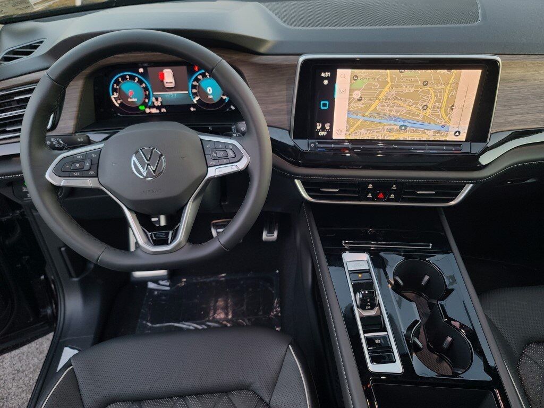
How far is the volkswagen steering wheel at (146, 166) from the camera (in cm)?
61.3
